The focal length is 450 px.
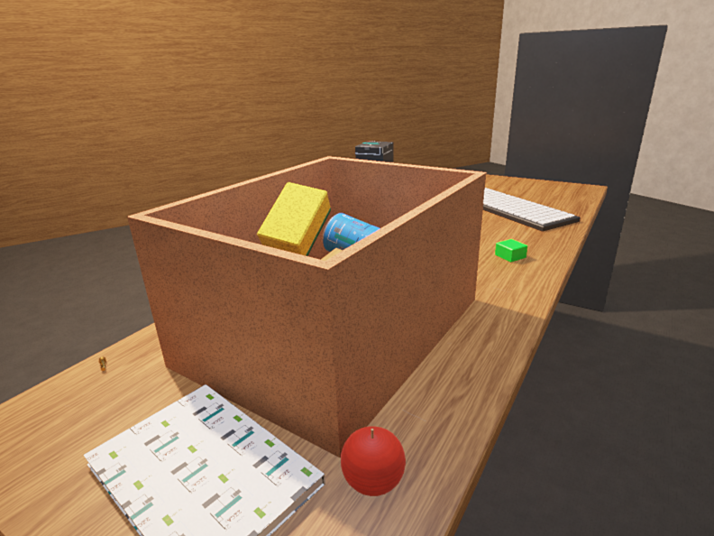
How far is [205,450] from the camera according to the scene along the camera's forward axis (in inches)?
18.57

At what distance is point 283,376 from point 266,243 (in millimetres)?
173

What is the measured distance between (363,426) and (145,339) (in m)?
0.39

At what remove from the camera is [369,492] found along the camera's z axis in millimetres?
411

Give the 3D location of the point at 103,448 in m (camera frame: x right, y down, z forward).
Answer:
(-0.269, 0.192, 0.478)

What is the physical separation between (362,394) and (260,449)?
0.394 feet

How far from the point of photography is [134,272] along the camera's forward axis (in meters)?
2.40

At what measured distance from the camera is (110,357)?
0.65 metres

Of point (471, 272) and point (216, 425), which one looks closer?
point (216, 425)

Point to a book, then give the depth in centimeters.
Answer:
[204,473], 44.6 centimeters

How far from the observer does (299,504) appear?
1.396ft

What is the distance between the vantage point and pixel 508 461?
120.6 cm

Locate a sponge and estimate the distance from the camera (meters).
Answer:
(296, 219), 0.558 meters

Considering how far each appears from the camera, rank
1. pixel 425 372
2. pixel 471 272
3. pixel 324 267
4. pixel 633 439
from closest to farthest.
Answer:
pixel 324 267 → pixel 425 372 → pixel 471 272 → pixel 633 439

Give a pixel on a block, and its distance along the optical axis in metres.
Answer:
(511, 250), 0.897 metres

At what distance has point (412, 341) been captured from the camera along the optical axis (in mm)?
576

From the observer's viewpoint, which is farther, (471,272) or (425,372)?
(471,272)

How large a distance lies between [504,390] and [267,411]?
29.2cm

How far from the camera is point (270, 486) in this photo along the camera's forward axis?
16.89 inches

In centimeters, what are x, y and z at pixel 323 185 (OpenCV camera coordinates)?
(-6.2, -15.1, 82.1)

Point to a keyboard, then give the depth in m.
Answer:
(526, 211), 1.149 m
